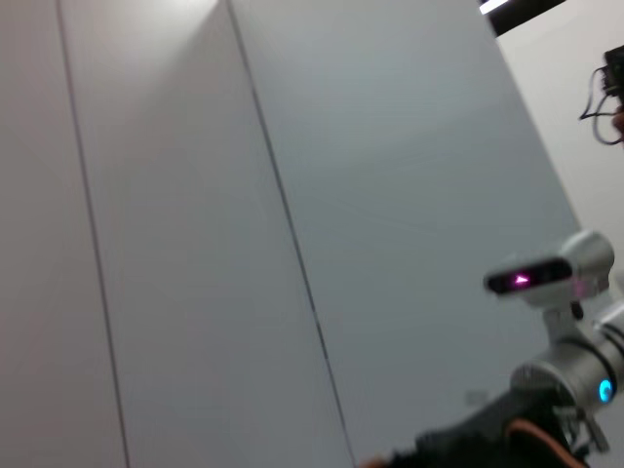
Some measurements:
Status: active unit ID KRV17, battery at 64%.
Is the surface at (240, 331) at a shallower depth than the surface at (301, 115)? Yes
Please tell me the depth of the grey panelled wall located at (293, 195) as seen from the camera. [meters] ~1.020 meters
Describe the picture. A tilted, slightly blurry view shows a large pale panelled surface, with part of a silver and black robot arm carrying a camera-like device at the lower right.
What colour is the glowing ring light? The glowing ring light is blue.
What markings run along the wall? Thin dark seam lines
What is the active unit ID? The active unit ID is KRV17.
